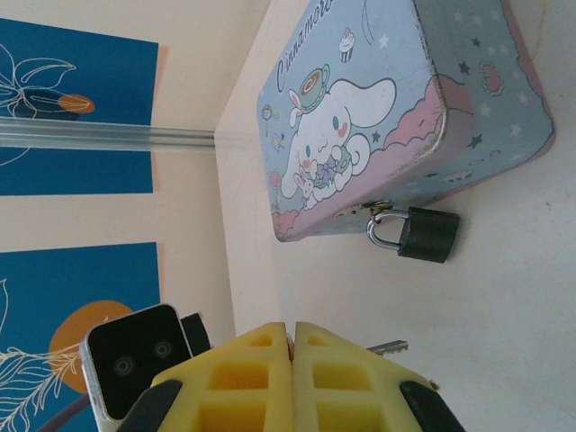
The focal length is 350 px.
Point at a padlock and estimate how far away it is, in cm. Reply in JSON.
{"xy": [423, 234], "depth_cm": 20.7}
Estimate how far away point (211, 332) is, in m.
0.718
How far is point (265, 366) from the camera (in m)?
0.071
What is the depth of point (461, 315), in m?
0.212
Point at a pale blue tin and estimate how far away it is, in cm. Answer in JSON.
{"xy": [396, 99], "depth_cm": 15.1}
